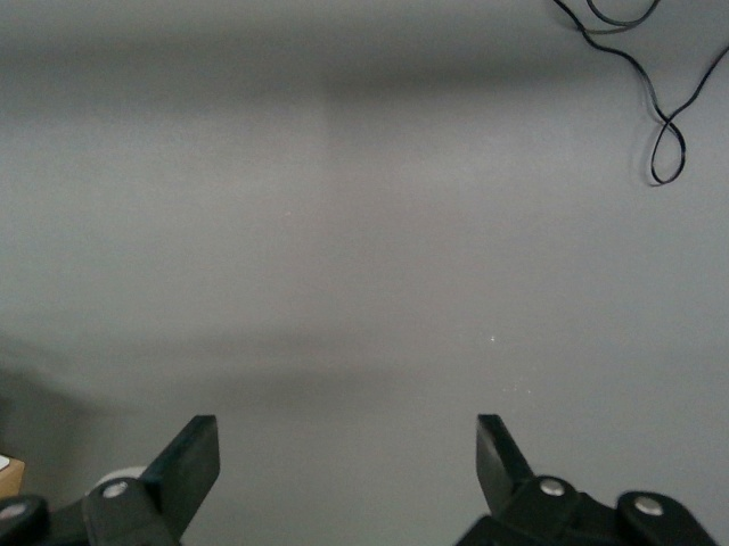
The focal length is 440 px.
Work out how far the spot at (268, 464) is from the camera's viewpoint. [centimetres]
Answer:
about 62.0 cm
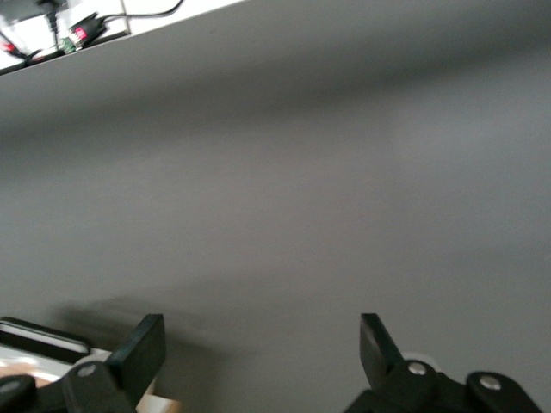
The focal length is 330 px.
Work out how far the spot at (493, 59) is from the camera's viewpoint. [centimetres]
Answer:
about 50.8 cm
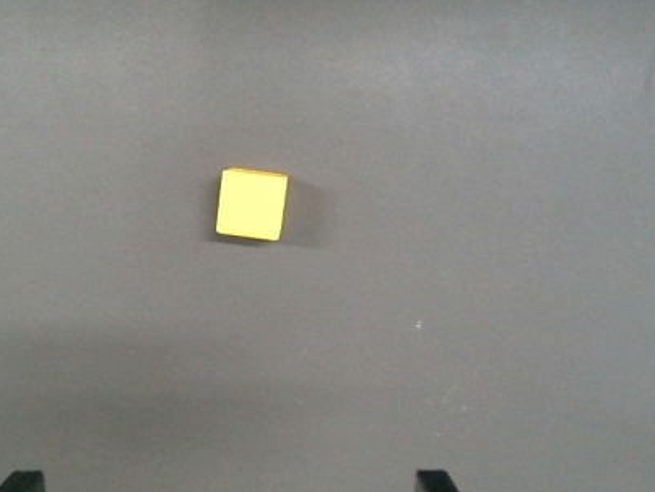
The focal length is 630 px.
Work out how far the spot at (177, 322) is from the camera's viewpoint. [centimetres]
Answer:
about 55.3 cm
